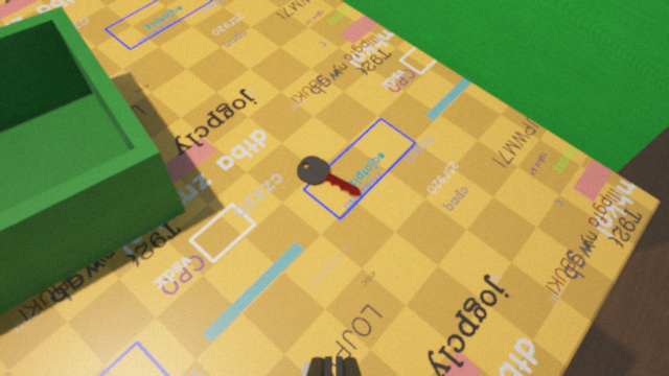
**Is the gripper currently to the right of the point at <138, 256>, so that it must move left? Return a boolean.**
true

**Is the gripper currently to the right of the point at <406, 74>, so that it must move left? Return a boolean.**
false

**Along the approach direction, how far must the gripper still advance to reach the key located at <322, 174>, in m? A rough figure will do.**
The remaining forward travel before the fingers are even with the key located at <322, 174> is 0.14 metres.

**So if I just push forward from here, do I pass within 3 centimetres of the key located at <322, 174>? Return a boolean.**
false

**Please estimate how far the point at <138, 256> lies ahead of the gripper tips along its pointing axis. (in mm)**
The fingertips would draw level with the point at <138, 256> after a forward move of 100 millimetres.

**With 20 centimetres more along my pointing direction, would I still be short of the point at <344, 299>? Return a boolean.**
false

